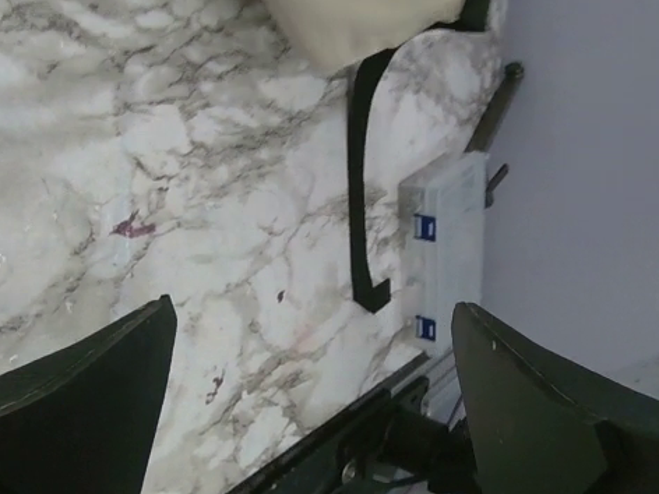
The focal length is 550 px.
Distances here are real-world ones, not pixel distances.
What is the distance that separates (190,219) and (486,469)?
25.1cm

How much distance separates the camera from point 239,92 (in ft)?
1.127

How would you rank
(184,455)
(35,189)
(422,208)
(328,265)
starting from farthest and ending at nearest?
1. (422,208)
2. (328,265)
3. (184,455)
4. (35,189)

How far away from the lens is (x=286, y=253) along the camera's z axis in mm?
414

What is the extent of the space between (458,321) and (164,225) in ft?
0.705

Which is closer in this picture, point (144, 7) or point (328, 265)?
point (144, 7)

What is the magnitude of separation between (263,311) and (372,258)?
6.28 inches

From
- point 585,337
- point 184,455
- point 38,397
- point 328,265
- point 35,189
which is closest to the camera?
point 38,397

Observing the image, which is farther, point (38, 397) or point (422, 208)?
point (422, 208)

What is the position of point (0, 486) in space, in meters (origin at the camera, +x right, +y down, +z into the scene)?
(-0.044, 0.032, 0.073)

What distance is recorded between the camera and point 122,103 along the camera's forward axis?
277 mm

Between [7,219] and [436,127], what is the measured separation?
18.00 inches

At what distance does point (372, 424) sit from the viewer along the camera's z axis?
0.574m

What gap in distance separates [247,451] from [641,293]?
0.576 m

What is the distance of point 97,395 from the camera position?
0.101m

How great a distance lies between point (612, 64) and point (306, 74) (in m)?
0.500

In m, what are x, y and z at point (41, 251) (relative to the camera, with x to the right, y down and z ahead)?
(-0.135, 0.002, 0.256)

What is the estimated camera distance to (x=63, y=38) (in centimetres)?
24.6

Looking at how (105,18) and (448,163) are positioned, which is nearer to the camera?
(105,18)

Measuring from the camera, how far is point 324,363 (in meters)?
0.490

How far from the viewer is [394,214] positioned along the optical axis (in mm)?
552

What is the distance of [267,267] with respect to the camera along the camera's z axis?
39.8cm

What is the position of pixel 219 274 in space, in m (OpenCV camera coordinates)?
(-0.071, 0.018, 0.358)
